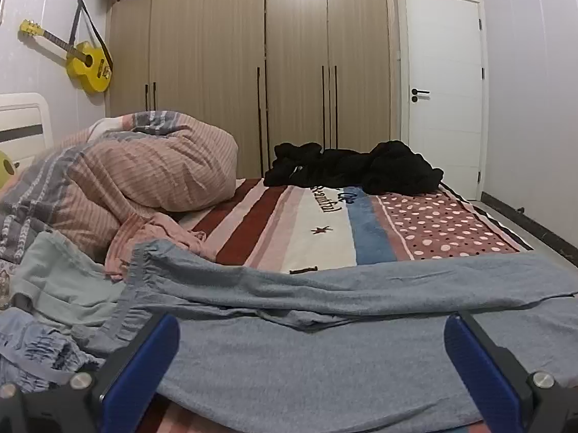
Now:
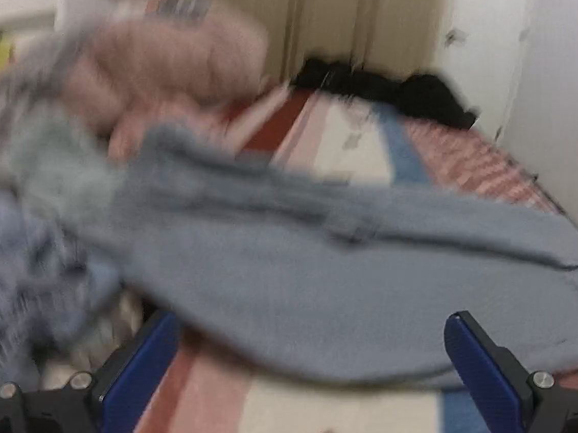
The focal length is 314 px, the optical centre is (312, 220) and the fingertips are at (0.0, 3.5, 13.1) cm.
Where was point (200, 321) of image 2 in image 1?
[186, 405]
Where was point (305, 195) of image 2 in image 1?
[277, 287]
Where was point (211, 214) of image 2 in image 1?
[195, 315]
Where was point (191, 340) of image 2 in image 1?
[184, 419]
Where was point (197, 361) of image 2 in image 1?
out of view
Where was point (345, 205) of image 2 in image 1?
[309, 292]
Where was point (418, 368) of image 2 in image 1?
[368, 424]
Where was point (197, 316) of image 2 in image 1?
[183, 401]
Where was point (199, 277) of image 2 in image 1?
[185, 372]
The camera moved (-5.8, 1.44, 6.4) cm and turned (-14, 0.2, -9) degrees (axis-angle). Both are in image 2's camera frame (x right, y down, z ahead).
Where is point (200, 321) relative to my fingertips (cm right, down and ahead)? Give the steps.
Same point in image 1: (186, 405)
Lens distortion: too large to triangulate
Depth by eye ≈ 22.6 cm
Right of the camera ≈ -8.8 cm
Down from the camera ≈ 7.9 cm
Offset = (right, down, depth) − fingertips = (-8.8, 7.9, 22.6) − (0.0, 3.5, 13.1) = (-8.8, 4.4, 9.5) cm
If I closed now, would that point be between the fingertips? no
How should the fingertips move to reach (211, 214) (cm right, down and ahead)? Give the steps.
Same point in image 1: (195, 315)
Lens distortion: too large to triangulate
Depth by eye ≈ 35.4 cm
Right of the camera ≈ -11.8 cm
Down from the camera ≈ -0.7 cm
Offset = (right, down, depth) − fingertips = (-11.8, -0.7, 35.4) − (0.0, 3.5, 13.1) = (-11.8, -4.2, 22.3) cm
If I closed now, would that point be between the fingertips? no
